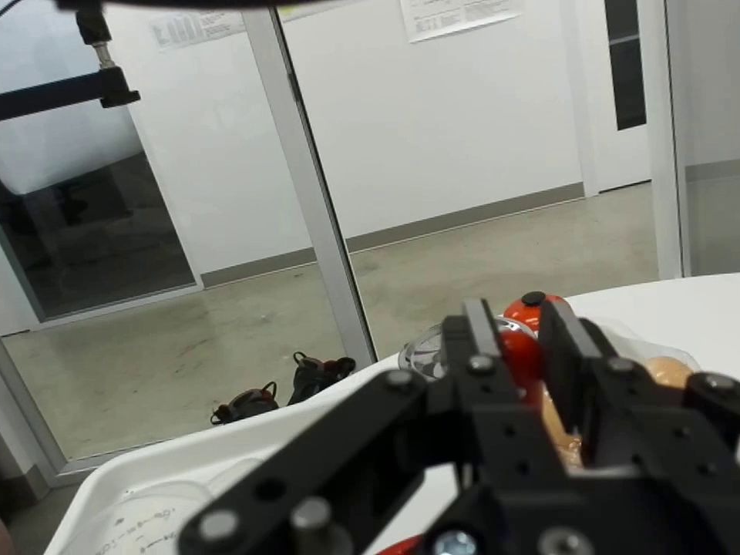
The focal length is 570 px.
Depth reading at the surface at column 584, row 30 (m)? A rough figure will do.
about 2.4 m
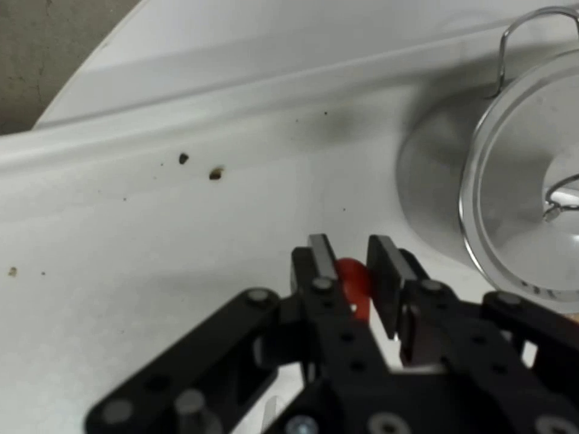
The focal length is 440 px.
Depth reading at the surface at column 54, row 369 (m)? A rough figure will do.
about 0.2 m
